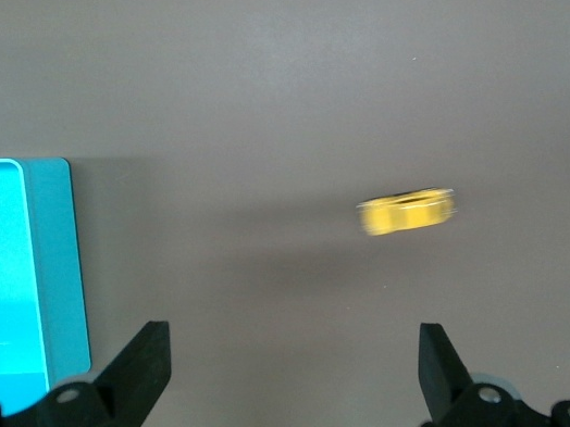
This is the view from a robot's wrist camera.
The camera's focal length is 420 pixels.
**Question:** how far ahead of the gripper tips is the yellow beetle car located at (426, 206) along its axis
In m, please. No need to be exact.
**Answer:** 0.38 m

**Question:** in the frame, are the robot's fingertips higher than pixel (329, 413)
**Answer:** yes

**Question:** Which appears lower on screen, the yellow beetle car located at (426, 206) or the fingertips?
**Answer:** the fingertips

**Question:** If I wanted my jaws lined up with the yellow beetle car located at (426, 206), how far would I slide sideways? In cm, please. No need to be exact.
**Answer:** 14 cm right

